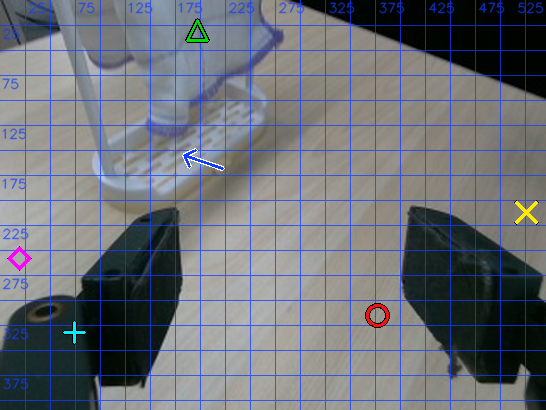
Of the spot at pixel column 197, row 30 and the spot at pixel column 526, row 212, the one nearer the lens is the spot at pixel column 197, row 30.
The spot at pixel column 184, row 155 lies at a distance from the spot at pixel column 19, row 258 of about 134 mm.
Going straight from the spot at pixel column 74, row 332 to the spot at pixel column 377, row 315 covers 208 mm.
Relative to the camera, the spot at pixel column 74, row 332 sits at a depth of 58 mm.
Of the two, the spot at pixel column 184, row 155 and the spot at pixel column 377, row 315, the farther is the spot at pixel column 184, row 155.
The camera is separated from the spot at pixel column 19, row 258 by 230 mm.
